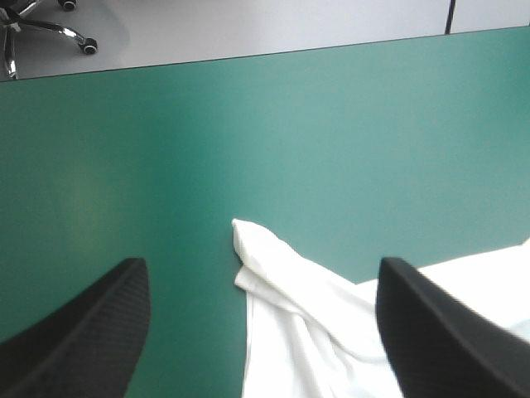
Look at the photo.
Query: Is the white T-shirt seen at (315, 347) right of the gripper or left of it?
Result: right
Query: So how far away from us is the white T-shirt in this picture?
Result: 0.36 m
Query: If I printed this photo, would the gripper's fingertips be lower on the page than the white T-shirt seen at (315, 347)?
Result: no
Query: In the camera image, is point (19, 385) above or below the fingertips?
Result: below
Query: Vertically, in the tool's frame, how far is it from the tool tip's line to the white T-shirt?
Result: 0.20 m down
